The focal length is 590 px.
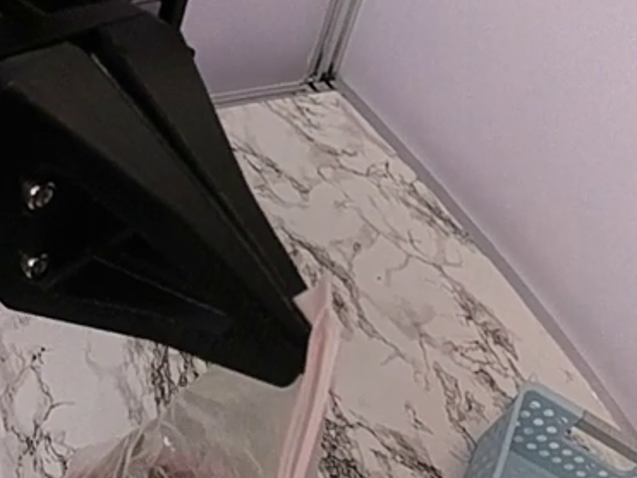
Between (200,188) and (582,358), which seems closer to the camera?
(200,188)

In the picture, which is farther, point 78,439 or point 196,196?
point 78,439

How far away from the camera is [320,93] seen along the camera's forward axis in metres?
0.80

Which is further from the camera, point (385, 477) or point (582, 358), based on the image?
point (582, 358)

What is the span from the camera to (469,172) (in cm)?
71.8

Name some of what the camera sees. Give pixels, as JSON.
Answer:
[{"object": "pink zip strip", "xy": [301, 435]}]

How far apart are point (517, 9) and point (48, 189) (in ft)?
2.00

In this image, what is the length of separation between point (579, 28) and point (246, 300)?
1.864 ft

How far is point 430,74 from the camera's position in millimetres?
728

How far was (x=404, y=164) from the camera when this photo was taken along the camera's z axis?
0.74 meters

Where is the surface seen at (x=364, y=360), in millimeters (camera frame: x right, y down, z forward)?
(42, 108, 525)

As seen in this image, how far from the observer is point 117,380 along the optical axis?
0.44 metres

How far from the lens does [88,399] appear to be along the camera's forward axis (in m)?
0.42

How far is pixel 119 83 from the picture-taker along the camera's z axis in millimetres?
111

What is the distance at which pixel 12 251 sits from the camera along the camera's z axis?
117 millimetres

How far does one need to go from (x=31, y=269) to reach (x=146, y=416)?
344 millimetres

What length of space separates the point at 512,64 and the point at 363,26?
25.8 cm

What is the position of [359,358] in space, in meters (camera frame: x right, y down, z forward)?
(0.038, 0.107, 0.525)
